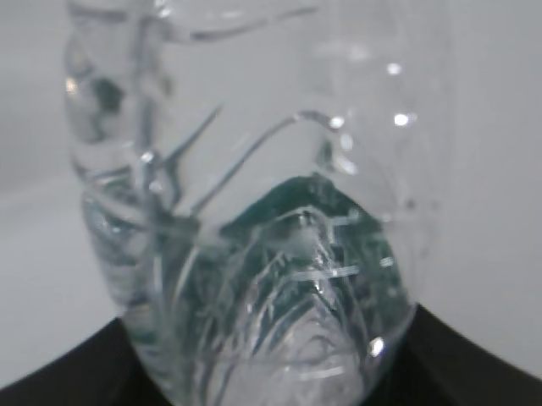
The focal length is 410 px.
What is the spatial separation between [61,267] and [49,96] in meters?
0.123

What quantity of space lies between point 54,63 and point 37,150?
0.058m

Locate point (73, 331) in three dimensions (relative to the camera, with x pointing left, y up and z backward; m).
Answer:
(0.143, -0.104, -0.300)

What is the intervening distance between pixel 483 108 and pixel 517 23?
7.7 centimetres

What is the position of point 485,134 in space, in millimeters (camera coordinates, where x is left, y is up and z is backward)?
(-153, 39, -301)

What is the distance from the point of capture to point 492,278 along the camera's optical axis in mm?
269

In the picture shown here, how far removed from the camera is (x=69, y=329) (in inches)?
11.86

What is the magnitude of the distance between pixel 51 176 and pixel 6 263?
6.2cm

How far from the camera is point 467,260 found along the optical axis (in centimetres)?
27.6

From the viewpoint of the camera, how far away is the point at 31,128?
266 millimetres

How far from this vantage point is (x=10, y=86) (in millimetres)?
248

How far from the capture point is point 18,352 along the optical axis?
288 mm

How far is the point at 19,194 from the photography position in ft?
0.879

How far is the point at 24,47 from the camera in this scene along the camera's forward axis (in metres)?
0.250

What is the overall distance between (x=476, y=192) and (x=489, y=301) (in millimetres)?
73

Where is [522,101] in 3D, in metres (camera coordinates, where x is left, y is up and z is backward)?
(-0.179, 0.062, -0.300)

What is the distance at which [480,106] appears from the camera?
30.8cm

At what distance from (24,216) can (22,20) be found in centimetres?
12.2
